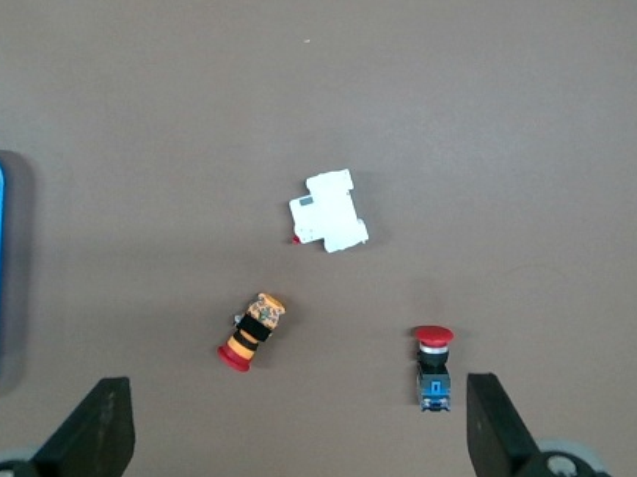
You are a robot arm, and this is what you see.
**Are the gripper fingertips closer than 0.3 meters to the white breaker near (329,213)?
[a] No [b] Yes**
a

